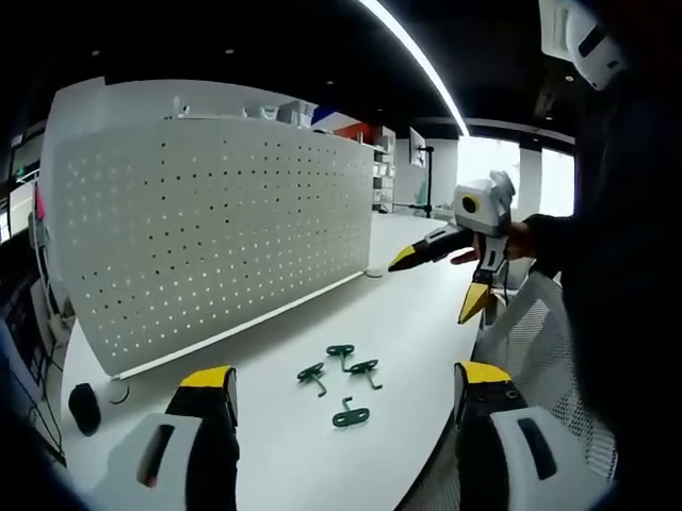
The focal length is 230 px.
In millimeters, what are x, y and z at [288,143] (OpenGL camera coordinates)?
(-102, 219, -368)

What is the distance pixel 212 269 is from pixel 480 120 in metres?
5.946

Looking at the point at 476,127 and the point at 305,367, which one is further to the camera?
the point at 476,127

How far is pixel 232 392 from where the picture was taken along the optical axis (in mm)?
89

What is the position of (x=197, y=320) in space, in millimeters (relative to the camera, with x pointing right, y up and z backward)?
(-241, -98, -308)

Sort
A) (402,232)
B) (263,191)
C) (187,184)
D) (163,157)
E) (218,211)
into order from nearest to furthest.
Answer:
(163,157), (187,184), (218,211), (263,191), (402,232)

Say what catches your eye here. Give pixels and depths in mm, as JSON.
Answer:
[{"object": "white worktop", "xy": [405, 309], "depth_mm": 476}, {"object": "white perforated mounting plate", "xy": [213, 230], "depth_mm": 305}]

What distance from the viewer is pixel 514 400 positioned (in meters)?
0.057

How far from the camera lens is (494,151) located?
4.145 metres

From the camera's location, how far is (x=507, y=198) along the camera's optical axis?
22.4 cm

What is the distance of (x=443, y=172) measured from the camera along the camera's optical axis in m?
4.865

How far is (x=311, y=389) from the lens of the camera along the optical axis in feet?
0.887

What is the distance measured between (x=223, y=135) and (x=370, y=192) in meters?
0.424

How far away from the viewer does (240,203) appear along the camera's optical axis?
33.2cm

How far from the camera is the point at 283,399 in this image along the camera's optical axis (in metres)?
0.247

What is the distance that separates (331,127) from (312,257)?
13.730 feet

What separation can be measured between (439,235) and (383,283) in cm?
31.1

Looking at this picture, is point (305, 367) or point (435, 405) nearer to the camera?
point (435, 405)
